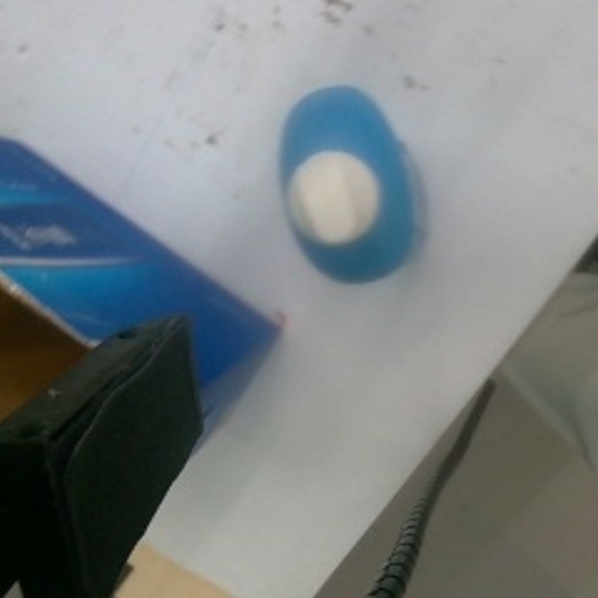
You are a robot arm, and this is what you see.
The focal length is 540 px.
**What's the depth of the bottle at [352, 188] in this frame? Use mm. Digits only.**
186

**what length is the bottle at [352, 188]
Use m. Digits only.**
0.081

